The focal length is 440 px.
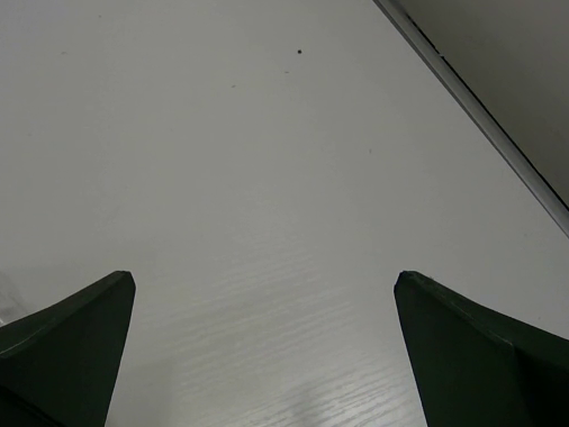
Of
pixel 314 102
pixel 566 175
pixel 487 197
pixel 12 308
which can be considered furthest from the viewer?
pixel 566 175

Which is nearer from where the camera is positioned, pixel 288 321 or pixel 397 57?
pixel 288 321

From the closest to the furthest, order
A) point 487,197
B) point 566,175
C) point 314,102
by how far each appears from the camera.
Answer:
point 487,197
point 314,102
point 566,175

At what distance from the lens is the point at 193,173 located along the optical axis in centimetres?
29.4

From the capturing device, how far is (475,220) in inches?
11.80

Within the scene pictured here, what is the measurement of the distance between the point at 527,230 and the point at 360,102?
0.15m

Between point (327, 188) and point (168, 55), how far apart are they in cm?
17.6

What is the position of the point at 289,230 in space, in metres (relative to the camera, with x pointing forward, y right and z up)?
(0.278, 0.003, -0.011)

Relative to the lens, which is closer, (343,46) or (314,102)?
(314,102)

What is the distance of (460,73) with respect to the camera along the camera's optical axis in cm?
44.8

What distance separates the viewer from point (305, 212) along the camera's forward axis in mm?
287

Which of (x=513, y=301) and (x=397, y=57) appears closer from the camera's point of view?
(x=513, y=301)

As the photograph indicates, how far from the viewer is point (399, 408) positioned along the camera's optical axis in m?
0.23

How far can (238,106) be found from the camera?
335mm

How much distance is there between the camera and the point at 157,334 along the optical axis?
23.2cm

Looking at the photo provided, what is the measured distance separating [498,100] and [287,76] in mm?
204

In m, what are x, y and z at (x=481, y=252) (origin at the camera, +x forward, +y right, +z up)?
(0.286, 0.127, -0.025)

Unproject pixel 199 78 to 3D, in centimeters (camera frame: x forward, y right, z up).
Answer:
(34.7, -6.7, 10.7)

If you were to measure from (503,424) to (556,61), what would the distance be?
36.4cm

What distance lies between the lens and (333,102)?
0.35 meters

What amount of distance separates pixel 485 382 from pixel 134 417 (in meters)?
0.18

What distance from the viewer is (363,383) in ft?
0.76

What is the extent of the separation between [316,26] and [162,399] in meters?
0.33
